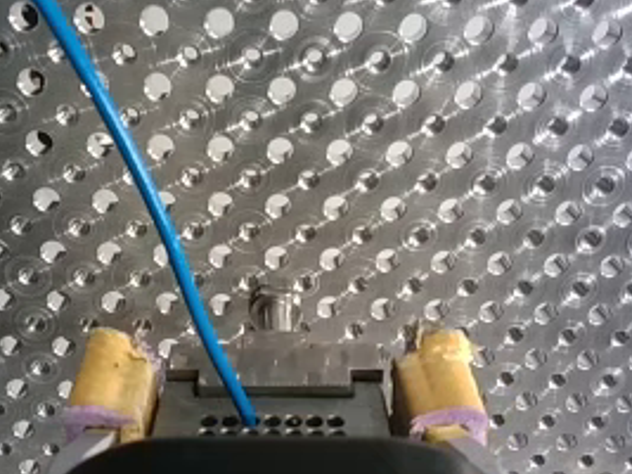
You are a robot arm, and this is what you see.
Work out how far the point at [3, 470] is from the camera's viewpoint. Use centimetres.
Looks like 28.7 centimetres.
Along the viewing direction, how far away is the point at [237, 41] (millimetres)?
Approximately 222 millimetres.
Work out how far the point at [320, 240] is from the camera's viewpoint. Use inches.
It's about 9.9 inches away.
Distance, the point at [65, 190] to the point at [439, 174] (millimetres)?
Close to 127 millimetres.
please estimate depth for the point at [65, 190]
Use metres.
Around 0.239 metres.
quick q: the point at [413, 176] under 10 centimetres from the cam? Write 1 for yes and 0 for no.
0
